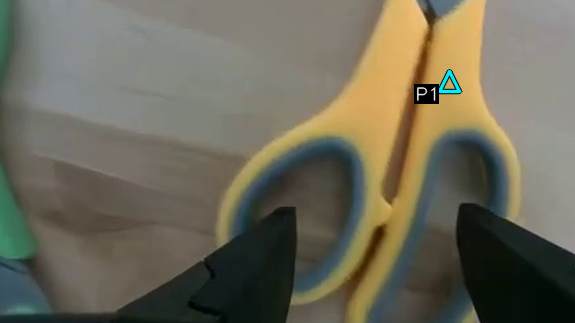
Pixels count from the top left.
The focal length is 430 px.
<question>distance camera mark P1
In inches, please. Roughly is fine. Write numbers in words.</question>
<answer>four inches</answer>
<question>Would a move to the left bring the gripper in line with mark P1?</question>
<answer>no</answer>
